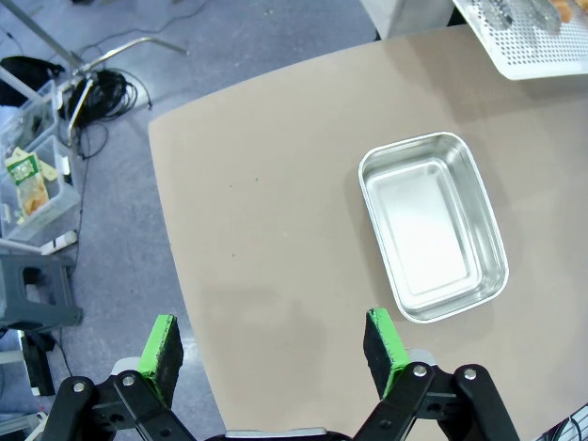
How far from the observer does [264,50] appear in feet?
4.726

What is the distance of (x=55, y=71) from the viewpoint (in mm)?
1587

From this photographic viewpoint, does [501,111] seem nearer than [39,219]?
Yes

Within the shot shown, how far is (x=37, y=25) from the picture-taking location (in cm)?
101.0

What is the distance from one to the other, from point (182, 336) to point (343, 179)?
1.086 metres

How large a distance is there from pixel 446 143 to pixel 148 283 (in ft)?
4.098

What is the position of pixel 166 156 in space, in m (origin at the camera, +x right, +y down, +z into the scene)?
(-0.171, -0.087, 0.435)

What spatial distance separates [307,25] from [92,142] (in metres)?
1.183

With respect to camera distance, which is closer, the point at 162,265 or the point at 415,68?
the point at 415,68

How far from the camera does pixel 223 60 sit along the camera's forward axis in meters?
1.457

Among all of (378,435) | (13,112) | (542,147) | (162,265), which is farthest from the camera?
(13,112)

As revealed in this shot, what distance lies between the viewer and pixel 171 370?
0.375 feet

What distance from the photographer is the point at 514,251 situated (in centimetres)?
35.9

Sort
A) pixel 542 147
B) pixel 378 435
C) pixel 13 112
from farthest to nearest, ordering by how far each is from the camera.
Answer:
1. pixel 13 112
2. pixel 542 147
3. pixel 378 435

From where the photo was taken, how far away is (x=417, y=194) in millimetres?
386

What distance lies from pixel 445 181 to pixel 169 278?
1156 mm

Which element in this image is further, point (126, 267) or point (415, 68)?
point (126, 267)

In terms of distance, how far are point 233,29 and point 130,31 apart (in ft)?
2.171

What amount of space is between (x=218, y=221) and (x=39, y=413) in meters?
1.862

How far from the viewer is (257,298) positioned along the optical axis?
386 millimetres

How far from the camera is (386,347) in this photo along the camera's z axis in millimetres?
112

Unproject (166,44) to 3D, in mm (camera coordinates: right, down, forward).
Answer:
(-603, -844, 1405)

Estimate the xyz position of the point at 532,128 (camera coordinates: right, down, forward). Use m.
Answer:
(0.330, -0.130, 0.382)
